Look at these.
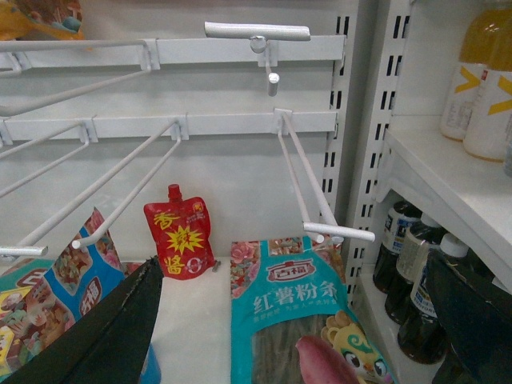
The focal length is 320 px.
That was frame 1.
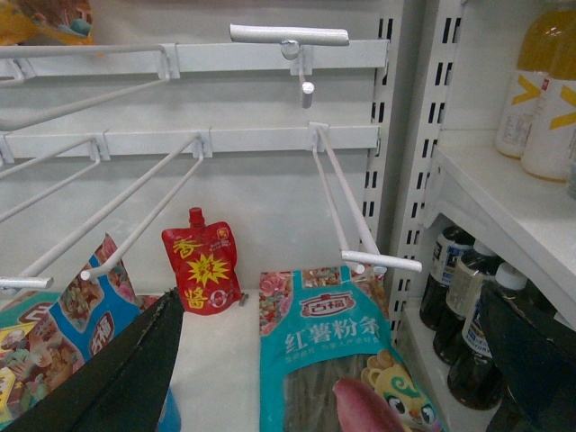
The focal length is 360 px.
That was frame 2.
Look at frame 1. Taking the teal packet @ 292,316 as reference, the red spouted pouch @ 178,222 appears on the left side in the photo.
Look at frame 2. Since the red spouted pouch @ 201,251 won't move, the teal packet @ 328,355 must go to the left in the image to meet it.
